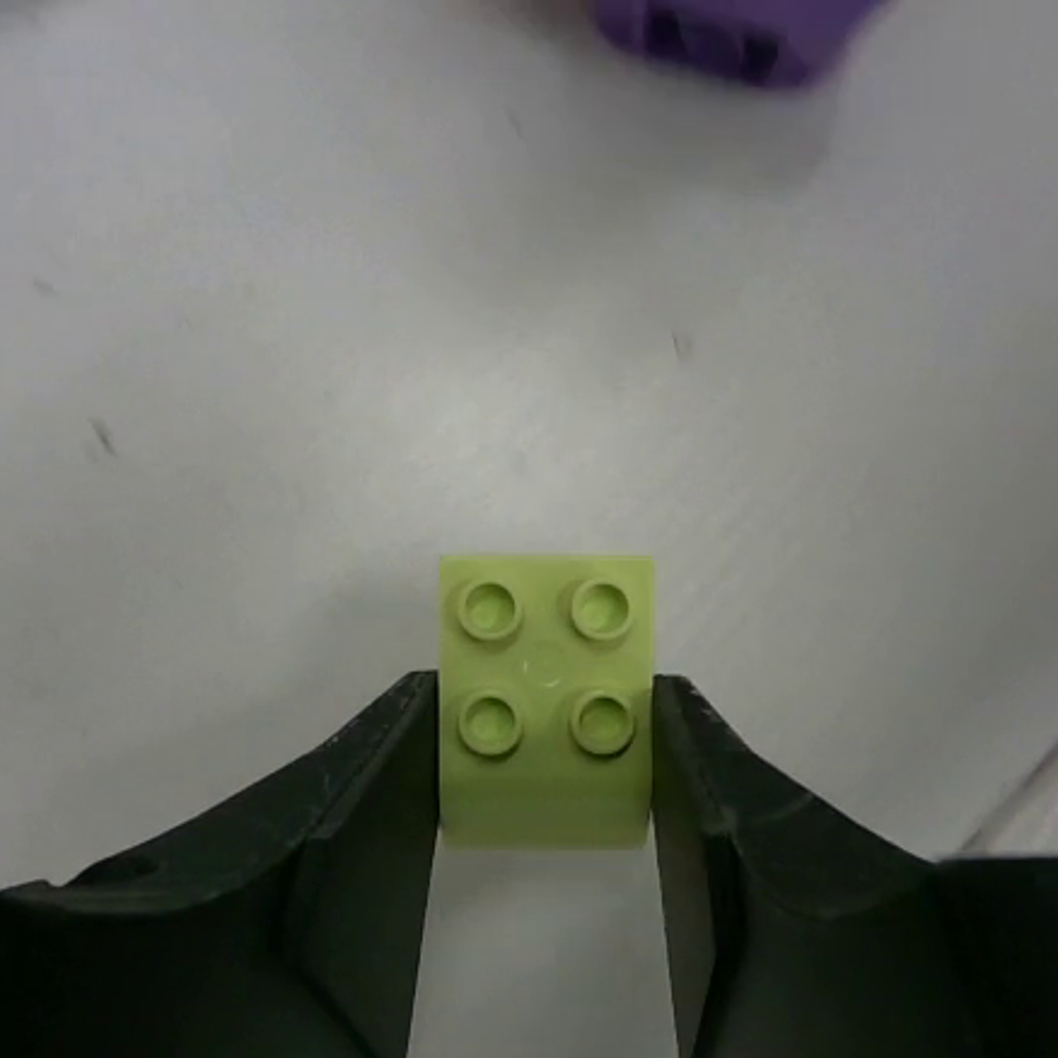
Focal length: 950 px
- Find the distance between the table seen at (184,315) and the lime green brick seen at (547,701).
A. 13.2 centimeters
B. 6.7 centimeters
- A
- The lime green brick: how long?
A. 2.2 centimeters
B. 15.8 centimeters
C. 8.2 centimeters
D. 4.2 centimeters
- D
- How wide is the lime green brick from the gripper's point of view?
A. 3.0 centimeters
B. 6.6 centimeters
C. 1.4 centimeters
- A
- Can you tell how far the lime green brick is from the camera?
A. 8.8 centimeters
B. 13.4 centimeters
- B
